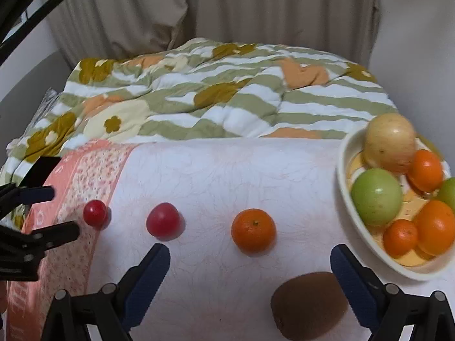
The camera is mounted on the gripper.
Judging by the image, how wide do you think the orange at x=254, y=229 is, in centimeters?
4 centimeters.
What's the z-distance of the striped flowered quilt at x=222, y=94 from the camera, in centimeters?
57 centimeters.
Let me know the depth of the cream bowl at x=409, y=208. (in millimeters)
180 millimeters.
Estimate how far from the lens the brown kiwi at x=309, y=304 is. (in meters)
0.11 meters.
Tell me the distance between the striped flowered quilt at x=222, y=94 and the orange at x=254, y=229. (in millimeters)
540 millimeters.
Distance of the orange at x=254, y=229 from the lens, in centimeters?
15 centimeters.
